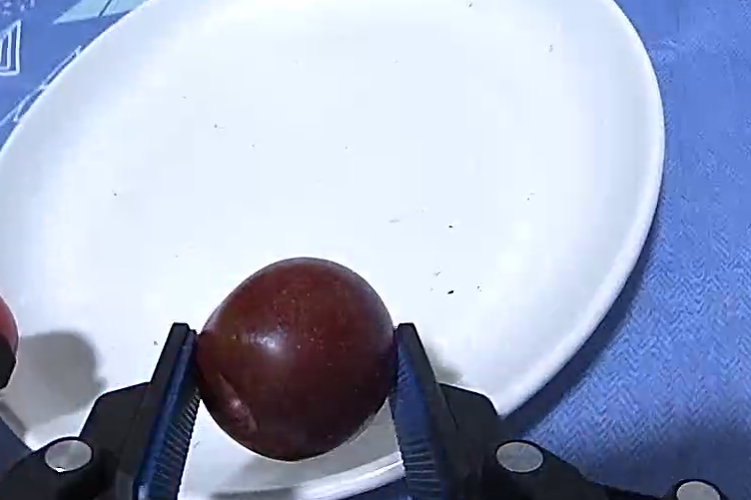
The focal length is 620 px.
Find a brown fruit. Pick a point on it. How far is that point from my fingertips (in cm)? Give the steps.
Where the fingertips would meet: at (298, 355), depth ≈ 12.9 cm
Brown fruit: at (292, 353), depth ≈ 9.9 cm
Ahead = object depth - fingertip depth = 9.9 - 12.9 = -3.0 cm
Right of the fingertips ≈ -0.1 cm
Down from the fingertips ≈ -0.9 cm
Distance = sqrt(ahead^2 + right^2 + down^2) = sqrt((-3.0)^2 + (-0.1)^2 + (-0.9)^2) = 3.1 cm
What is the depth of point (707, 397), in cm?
12.9
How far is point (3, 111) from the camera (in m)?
0.36
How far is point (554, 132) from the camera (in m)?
0.19
